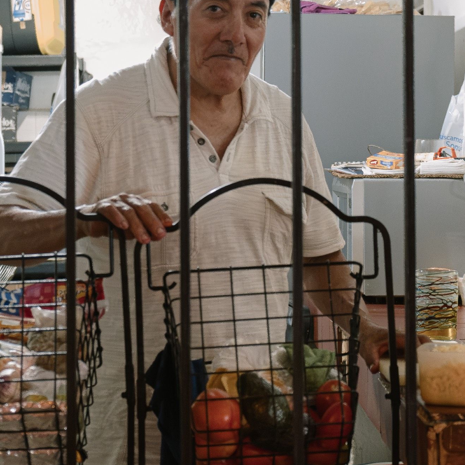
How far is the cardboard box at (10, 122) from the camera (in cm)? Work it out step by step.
Endpoints: (10, 105), (9, 141)
Actual span ≈ 26.4 cm
Span in pixels = √((10 - 9)² + (141 - 105)²) = 36 px
Focal length ≈ 680 px
Distance = focal length × actual span / span in pixels = 680 × 26.4 / 36 = 498.7 cm
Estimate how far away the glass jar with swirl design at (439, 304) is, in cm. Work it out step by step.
Endpoints: (436, 267), (436, 339)
Actual span ≈ 19.7 cm
Span in pixels = 339 - 267 = 72 px
Distance = focal length × actual span / span in pixels = 680 × 19.7 / 72 = 186.1 cm
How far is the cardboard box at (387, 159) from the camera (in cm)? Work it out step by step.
Endpoints: (366, 159), (404, 166)
Actual span ≈ 15.2 cm
Span in pixels = √((404 - 366)² + (166 - 159)²) = 39 px
Distance = focal length × actual span / span in pixels = 680 × 15.2 / 39 = 265.0 cm
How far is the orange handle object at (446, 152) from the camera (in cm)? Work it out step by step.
Endpoints: (434, 154), (456, 152)
Actual span ≈ 9.0 cm
Span in pixels = √((456 - 434)² + (154 - 152)²) = 22 px
Distance = focal length × actual span / span in pixels = 680 × 9.0 / 22 = 278.2 cm
